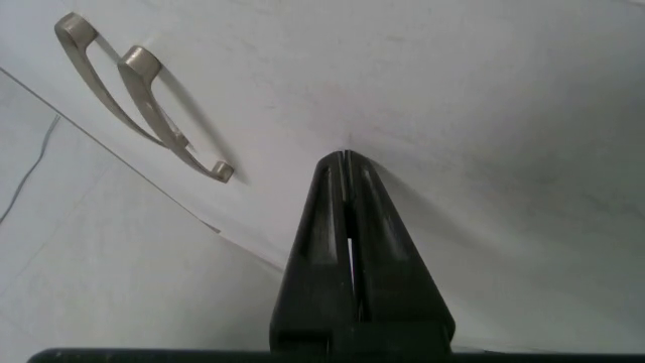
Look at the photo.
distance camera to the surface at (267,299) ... 77.4 centimetres
